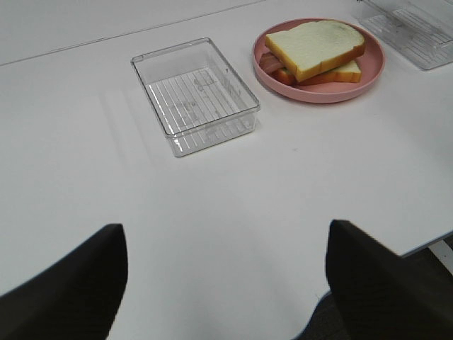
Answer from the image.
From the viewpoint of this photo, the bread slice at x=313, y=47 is 54.0cm away.
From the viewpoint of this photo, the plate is 54.1cm away.
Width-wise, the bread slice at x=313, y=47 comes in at 13.3cm.
